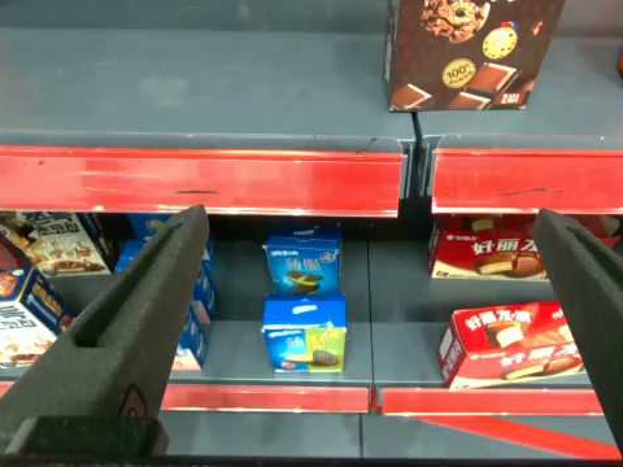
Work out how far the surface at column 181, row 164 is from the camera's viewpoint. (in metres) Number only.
0.261
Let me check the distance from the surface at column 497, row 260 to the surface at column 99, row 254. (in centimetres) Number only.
56.9
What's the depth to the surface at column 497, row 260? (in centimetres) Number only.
60.2
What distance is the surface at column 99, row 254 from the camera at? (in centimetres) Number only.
62.3
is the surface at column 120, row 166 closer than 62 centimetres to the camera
Yep
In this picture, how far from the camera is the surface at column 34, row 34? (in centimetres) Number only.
35.4
